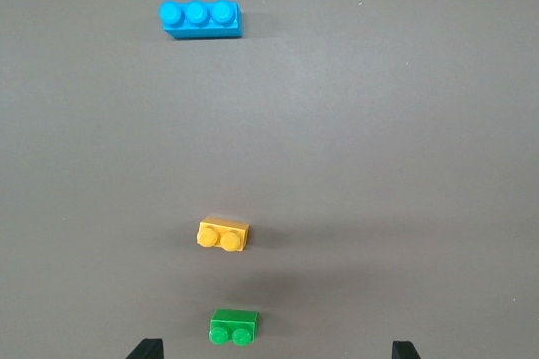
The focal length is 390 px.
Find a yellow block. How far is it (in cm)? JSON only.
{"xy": [224, 236], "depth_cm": 51.2}
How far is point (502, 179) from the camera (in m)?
0.554
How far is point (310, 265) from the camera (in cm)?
57.4
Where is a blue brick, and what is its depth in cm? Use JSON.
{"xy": [200, 17], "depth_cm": 47.2}
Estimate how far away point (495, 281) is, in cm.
57.9
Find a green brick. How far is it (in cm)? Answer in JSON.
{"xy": [233, 326], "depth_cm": 54.6}
